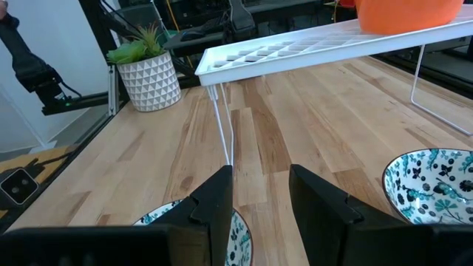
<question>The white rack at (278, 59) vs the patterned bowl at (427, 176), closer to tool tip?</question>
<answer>The white rack is nearest.</answer>
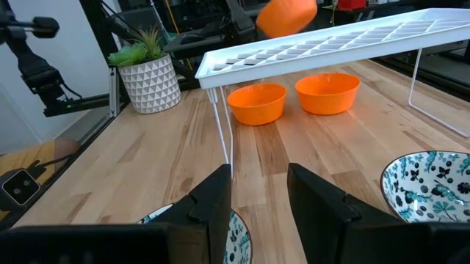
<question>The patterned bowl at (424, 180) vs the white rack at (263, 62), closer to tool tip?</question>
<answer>The white rack is nearest.</answer>
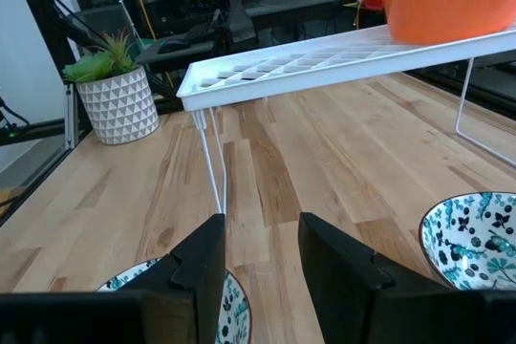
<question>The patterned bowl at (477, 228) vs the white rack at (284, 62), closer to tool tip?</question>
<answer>The patterned bowl is nearest.</answer>
